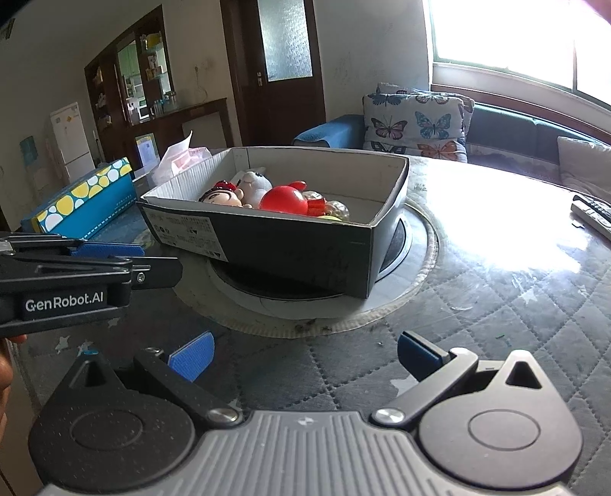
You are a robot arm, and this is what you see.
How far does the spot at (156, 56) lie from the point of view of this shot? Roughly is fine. The spot at (156, 56) sits about 234 centimeters away.
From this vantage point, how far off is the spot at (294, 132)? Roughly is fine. Depth: 232 centimeters.
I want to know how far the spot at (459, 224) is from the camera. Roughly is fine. That's 31 centimeters.
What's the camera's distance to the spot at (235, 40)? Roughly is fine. Approximately 186 centimeters.
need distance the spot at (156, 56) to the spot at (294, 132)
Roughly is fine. Looks like 211 centimeters.
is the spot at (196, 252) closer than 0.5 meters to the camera yes
